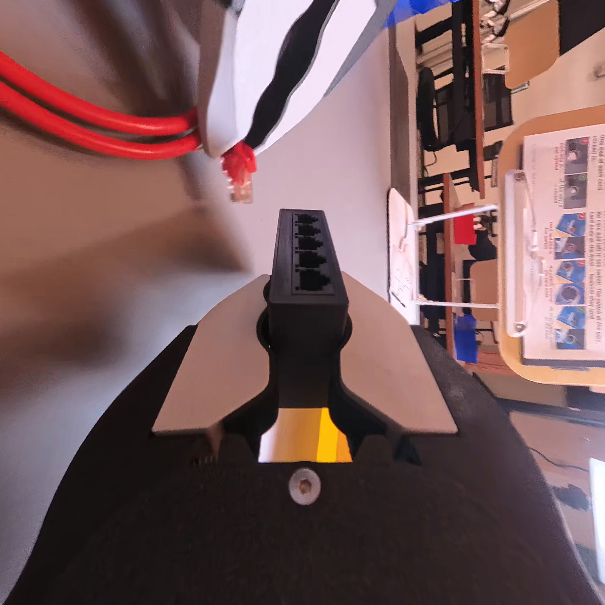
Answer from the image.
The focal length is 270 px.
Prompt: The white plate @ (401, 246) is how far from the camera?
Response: 444 mm

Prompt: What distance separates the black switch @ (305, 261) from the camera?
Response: 104 mm

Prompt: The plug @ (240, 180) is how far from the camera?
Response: 131 mm

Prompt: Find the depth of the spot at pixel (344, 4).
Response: 107 mm

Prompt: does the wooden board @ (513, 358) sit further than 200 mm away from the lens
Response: Yes

